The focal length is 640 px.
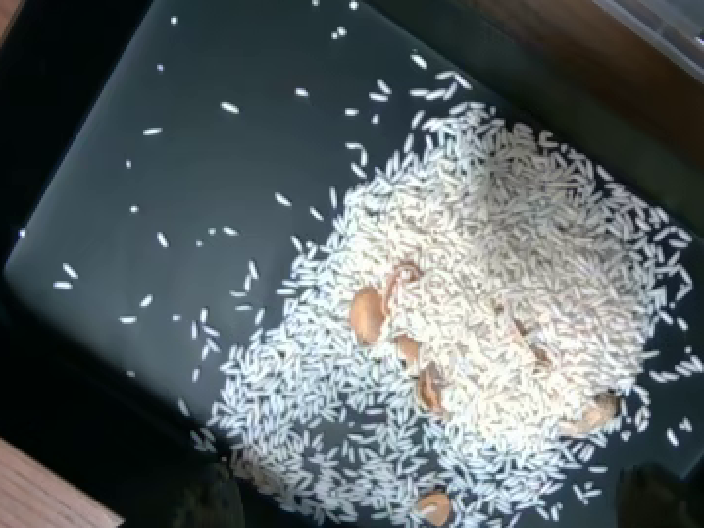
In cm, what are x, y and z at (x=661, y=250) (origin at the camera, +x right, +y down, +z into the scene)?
(10.4, -0.5, 20.4)

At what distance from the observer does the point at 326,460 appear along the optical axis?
0.233 meters

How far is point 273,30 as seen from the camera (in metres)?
0.216

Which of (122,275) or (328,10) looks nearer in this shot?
(328,10)

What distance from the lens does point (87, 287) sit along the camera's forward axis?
9.42 inches

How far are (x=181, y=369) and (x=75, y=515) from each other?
0.076 m

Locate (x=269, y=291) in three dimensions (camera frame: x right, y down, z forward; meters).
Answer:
(-0.028, 0.010, 0.228)

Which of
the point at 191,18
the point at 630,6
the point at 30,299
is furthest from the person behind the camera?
the point at 30,299

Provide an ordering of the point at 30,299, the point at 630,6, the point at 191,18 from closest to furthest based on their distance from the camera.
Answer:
the point at 630,6 → the point at 191,18 → the point at 30,299

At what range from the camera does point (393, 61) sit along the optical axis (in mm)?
211

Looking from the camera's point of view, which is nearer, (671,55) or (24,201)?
(671,55)

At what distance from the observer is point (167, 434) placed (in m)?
0.241

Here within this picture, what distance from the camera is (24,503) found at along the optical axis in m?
0.259

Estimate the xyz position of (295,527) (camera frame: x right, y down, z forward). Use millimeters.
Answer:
(-20, 96, 235)

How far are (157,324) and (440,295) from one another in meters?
0.102

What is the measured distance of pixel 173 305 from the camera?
235 mm

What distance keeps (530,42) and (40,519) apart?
0.254m

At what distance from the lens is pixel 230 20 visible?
218mm

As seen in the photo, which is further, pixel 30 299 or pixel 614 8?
pixel 30 299

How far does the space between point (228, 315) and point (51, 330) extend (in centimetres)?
6.7

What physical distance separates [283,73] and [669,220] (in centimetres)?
13.8

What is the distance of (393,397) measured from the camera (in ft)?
0.740

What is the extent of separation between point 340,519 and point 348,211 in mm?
113
